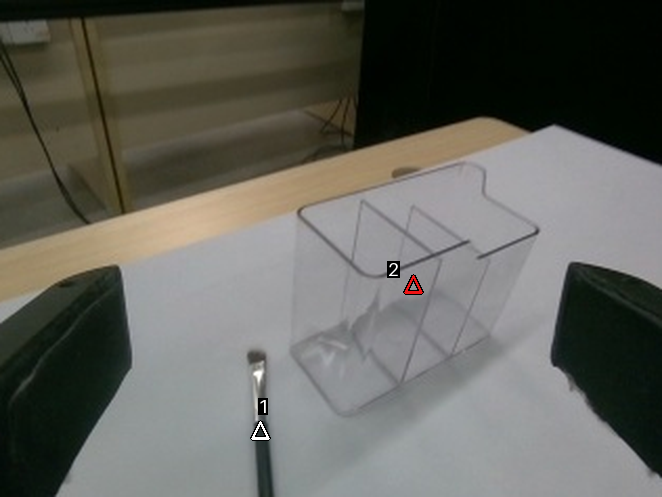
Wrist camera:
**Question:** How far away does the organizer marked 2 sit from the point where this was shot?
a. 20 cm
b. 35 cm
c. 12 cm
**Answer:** a.

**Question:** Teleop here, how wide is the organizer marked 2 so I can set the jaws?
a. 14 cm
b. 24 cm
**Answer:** a.

